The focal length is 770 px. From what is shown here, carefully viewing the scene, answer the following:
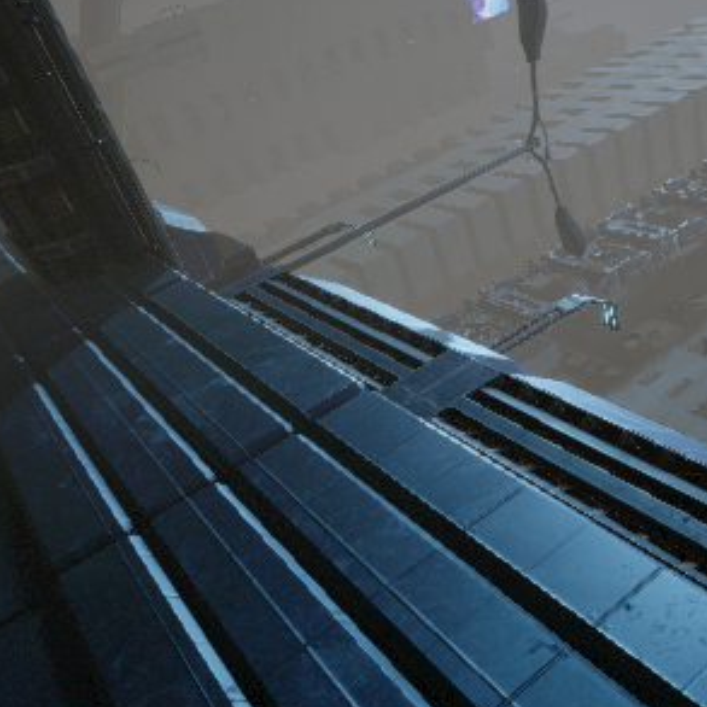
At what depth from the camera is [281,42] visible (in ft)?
254

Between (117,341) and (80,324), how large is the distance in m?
2.11

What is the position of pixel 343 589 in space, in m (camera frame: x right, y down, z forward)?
(-0.06, 1.90, 6.06)

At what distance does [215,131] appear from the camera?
76.8 m

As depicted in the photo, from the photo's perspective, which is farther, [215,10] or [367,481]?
[215,10]

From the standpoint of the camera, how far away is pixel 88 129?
14264mm

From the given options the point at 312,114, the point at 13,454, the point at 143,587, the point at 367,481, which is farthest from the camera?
the point at 312,114

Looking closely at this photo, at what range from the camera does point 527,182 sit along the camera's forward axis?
57.3 m

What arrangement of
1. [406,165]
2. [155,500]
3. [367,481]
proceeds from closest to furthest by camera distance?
[367,481] → [155,500] → [406,165]

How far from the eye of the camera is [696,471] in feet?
21.2

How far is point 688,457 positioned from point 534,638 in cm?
259

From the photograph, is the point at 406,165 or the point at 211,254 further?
the point at 406,165

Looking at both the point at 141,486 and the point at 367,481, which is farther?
the point at 141,486

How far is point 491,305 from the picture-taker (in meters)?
35.5

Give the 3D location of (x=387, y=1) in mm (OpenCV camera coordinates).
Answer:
(4072, -34110, 81235)

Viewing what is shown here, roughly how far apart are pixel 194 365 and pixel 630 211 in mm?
34165

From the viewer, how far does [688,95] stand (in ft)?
202

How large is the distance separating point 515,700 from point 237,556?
302 cm

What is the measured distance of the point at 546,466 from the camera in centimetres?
724

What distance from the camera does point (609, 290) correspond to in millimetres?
34160

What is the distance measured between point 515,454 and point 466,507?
5.09ft

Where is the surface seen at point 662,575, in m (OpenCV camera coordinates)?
(2.15, 1.54, 4.97)

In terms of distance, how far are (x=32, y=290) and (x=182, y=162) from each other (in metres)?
63.1
